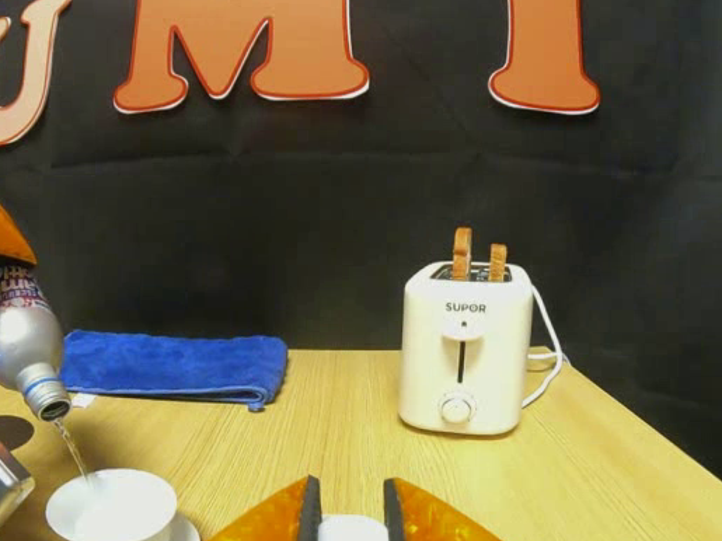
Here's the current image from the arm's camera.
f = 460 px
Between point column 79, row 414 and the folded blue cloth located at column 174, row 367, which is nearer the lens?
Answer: point column 79, row 414
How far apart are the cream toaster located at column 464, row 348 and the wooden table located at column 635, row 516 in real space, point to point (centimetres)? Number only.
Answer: 23.2
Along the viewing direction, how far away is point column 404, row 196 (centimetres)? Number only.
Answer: 60.6
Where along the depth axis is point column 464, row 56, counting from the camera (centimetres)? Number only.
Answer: 53.2
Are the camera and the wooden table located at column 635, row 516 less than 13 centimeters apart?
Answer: no
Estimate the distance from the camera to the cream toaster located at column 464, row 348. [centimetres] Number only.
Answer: 39.5
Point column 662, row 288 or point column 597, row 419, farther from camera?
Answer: point column 662, row 288
